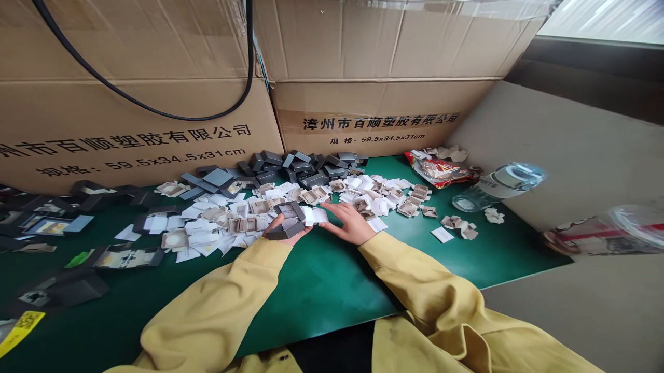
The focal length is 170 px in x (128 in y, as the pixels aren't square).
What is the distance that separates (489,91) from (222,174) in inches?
30.37

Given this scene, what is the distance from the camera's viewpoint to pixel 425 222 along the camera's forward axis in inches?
17.17

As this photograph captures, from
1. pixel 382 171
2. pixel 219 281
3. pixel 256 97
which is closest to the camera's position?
pixel 219 281

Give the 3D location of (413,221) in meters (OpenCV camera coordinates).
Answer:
(0.218, 0.119, 0.441)

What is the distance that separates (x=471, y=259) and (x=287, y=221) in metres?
0.42

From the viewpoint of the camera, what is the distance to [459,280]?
11.19 inches

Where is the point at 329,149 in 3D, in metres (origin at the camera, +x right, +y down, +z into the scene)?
(-0.007, -0.160, 0.524)

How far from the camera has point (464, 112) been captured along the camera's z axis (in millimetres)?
504

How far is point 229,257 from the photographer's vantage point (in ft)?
1.15

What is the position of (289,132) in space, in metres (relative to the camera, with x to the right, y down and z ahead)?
(-0.112, -0.196, 0.447)

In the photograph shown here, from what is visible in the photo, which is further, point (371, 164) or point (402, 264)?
point (371, 164)

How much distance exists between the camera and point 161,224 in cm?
37.9

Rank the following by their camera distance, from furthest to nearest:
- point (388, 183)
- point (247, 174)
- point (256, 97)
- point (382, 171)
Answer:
1. point (382, 171)
2. point (388, 183)
3. point (247, 174)
4. point (256, 97)

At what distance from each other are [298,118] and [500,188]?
1.670ft

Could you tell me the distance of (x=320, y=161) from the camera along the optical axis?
1.670ft

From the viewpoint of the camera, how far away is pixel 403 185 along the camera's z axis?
519mm

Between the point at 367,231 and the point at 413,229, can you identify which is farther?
the point at 413,229

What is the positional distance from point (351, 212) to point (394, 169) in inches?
15.04

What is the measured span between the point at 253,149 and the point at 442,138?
2.141 ft

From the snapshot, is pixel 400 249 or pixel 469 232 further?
pixel 469 232

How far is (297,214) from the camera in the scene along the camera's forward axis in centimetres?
30.9

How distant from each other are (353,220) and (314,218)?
0.269ft

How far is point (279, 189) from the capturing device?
0.46 m
